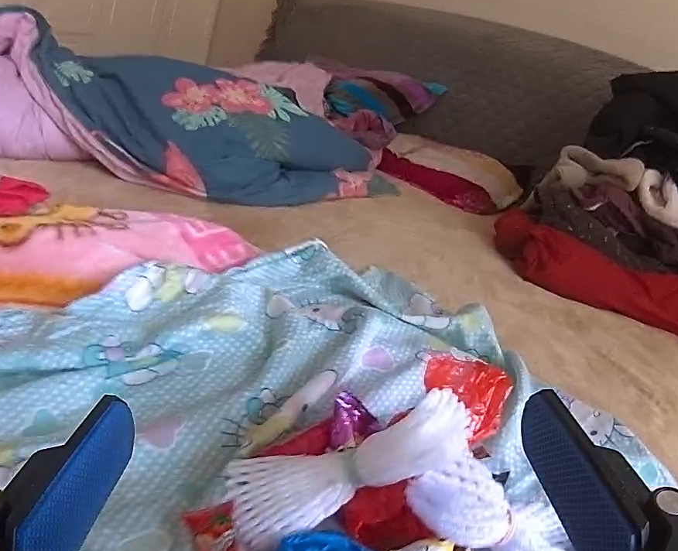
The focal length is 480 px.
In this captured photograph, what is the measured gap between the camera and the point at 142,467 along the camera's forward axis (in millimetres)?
266

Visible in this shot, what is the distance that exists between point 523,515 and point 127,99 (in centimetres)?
92.7

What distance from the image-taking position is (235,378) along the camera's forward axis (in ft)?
1.217

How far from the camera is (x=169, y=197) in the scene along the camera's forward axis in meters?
0.773

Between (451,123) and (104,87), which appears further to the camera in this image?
(451,123)

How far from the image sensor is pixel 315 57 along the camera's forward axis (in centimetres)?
192.3

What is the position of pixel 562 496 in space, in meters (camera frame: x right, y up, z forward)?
(0.049, -0.048, 0.087)

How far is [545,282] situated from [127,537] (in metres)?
0.770

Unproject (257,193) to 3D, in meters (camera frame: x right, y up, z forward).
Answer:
(-0.146, 0.147, 0.839)

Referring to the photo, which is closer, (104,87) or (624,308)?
(624,308)

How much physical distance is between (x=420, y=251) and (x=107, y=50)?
7.800ft

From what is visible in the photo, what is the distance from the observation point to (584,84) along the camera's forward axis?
132.0 cm

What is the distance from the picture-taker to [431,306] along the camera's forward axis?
60.3cm

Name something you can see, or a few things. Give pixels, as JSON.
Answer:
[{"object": "red foil bag", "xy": [470, 388]}]

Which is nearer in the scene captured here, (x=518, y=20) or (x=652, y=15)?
(x=652, y=15)

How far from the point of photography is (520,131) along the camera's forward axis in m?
1.453

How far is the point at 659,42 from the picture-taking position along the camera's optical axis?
4.136 ft

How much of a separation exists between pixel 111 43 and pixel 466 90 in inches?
78.06
